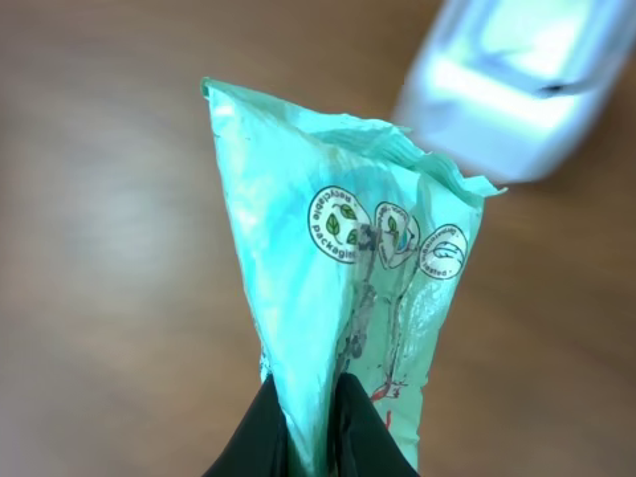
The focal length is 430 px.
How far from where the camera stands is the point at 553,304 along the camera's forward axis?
27.4cm

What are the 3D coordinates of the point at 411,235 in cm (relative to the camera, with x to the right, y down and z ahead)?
(2.0, -0.1, 9.2)

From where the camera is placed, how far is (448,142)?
27.7 centimetres

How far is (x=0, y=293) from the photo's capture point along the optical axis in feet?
0.88

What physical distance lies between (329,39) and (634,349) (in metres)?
0.30

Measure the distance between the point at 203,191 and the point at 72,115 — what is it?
4.59 inches

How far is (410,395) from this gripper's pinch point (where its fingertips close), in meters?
0.02

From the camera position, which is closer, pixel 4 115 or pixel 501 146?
pixel 501 146

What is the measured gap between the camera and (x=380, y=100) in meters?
0.32

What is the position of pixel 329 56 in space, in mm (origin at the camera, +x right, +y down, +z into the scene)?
(9, -140, 328)

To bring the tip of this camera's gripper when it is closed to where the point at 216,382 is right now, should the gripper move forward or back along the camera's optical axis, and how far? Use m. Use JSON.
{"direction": "forward", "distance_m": 0.159}

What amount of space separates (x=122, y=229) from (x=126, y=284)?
0.122 feet

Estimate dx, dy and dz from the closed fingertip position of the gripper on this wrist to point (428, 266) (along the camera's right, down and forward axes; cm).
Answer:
(2.6, -2.8, 0.1)

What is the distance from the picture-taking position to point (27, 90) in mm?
314

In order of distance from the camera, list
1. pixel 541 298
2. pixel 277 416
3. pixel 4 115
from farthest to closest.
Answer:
pixel 4 115, pixel 541 298, pixel 277 416

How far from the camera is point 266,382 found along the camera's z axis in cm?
8.6

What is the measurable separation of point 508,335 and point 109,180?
11.07 inches

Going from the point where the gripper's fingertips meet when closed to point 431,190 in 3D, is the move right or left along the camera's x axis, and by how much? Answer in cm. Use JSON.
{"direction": "right", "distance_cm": 2.6}

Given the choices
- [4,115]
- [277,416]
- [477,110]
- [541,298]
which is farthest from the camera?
[4,115]

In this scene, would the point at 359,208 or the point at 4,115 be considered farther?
the point at 4,115

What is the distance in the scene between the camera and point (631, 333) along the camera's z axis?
10.62 inches

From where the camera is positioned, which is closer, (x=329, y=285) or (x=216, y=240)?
(x=329, y=285)

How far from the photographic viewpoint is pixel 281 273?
7.6cm

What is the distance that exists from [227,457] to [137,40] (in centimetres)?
35.1

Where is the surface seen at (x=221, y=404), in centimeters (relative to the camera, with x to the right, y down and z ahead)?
(-5.6, 9.7, 25.0)

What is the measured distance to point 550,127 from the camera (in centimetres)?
24.2
